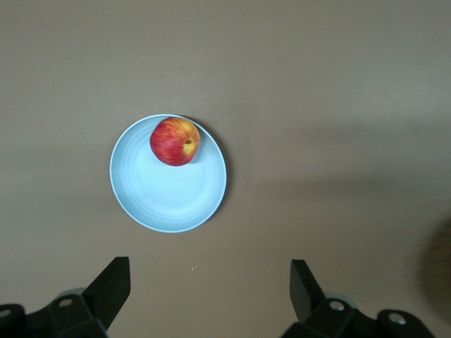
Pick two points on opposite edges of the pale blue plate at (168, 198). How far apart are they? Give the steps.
Physical span ≈ 19.6 cm
Edge pixels: (110, 173), (225, 173)
Apparent span = 225 − 110 = 115 px
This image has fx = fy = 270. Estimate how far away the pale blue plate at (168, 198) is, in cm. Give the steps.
Depth = focal length × physical span / apparent span = 270 × 19.6 / 115 = 46.0 cm
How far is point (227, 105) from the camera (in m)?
0.44
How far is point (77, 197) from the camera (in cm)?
50.3
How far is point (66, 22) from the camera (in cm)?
45.1
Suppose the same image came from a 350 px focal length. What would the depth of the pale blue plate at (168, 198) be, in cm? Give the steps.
Depth = focal length × physical span / apparent span = 350 × 19.6 / 115 = 59.7 cm
